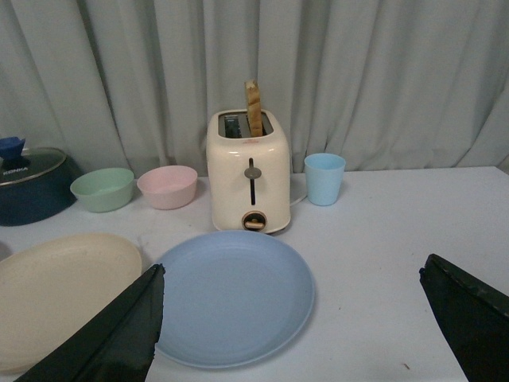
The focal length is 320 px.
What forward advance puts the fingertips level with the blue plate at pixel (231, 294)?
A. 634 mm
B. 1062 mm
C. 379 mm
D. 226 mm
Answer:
D
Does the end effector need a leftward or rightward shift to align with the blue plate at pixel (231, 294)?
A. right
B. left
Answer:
B
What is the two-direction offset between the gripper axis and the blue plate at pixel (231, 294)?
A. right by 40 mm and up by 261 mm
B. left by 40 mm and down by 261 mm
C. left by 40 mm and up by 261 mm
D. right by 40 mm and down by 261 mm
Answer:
B
